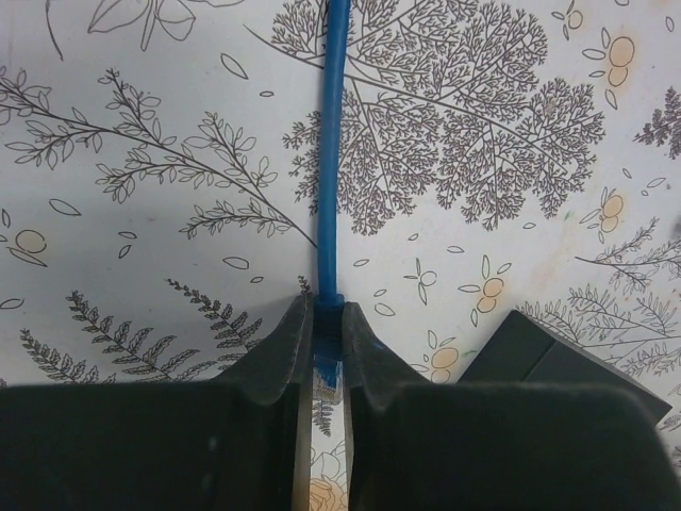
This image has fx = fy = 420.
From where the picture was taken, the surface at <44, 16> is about 10.0 centimetres away.
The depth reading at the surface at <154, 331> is 14.0 centimetres.
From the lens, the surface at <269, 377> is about 8.0 centimetres away.
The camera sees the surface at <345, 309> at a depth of 13.2 centimetres.
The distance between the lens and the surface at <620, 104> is 15.4 centimetres.
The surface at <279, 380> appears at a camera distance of 7.8 centimetres.
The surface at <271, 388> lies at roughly 7.3 centimetres from the camera.
